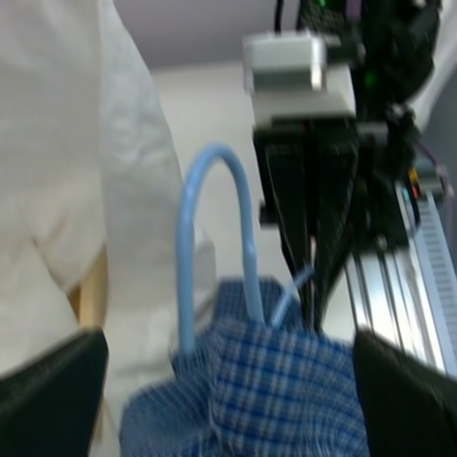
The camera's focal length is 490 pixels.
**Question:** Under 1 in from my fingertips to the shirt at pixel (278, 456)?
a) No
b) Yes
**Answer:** a) No

